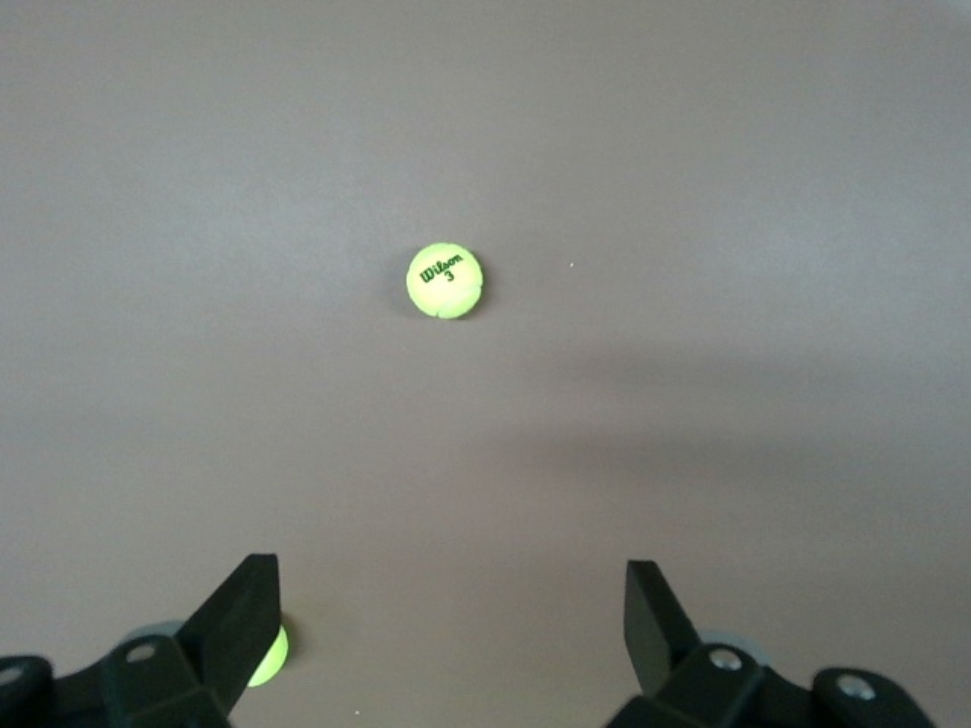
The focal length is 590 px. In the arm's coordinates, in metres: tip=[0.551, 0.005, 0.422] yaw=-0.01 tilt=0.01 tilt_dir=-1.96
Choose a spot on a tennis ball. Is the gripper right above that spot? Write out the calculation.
Tennis ball: pixel (443, 279)
Going straight down, the gripper lands at: (481, 392)
Gap right in the image ≈ -0.029 m
Gap up in the image ≈ 0.109 m
Image right, in the arm's axes = (cos(yaw), sin(yaw)) = (cos(-0.01), sin(-0.01)) = (1.000, -0.010)
Image up, in the arm's axes = (-sin(yaw), cos(yaw)) = (0.010, 1.000)
Move = gap right · image right + gap up · image up = -0.029 · (1.000, -0.010) + 0.109 · (0.010, 1.000) = (-0.028, 0.109) m
Goal = tip + move = (0.551, 0.005) + (-0.028, 0.109) = (0.523, 0.114) m
Distance to move = √((-0.028)² + 0.109²) = 0.113 m
Lined up (within 0.02 m)? 0.113 ≥ 0.02, so no
